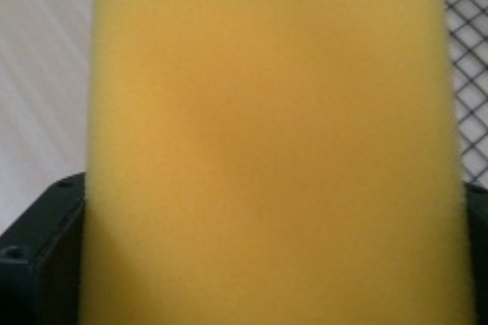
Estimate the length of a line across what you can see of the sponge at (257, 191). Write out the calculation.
Actual size ~ 6.8 cm
Opposite edges: (88, 191), (463, 191)
Apparent size = 463 - 88 = 375 px
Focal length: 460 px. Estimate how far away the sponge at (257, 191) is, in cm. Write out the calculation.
Depth = focal length * actual size / apparent size = 460 * 6.8 / 375 = 8.3 cm
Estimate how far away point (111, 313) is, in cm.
7.9
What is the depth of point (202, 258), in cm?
8.0
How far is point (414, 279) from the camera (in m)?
0.079
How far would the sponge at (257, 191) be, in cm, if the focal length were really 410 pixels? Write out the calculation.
Depth = focal length * actual size / apparent size = 410 * 6.8 / 375 = 7.4 cm
